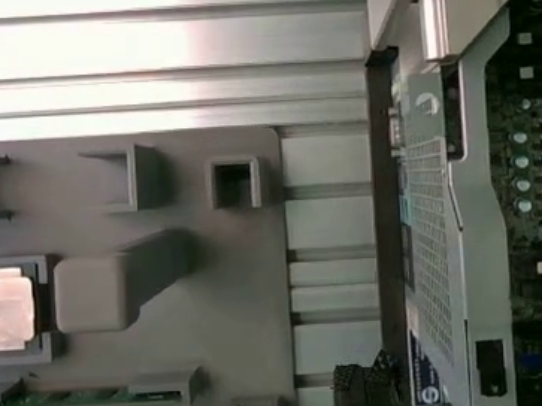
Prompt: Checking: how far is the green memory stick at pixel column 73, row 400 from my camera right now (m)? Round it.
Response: 0.37 m

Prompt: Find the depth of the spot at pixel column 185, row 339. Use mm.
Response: 382 mm

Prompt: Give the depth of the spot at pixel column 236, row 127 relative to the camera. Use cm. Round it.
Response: 38 cm

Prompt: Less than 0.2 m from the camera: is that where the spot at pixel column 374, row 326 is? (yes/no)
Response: No

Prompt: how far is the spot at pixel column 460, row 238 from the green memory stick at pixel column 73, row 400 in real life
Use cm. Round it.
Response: 27 cm

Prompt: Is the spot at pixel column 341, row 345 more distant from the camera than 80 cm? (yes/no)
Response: No

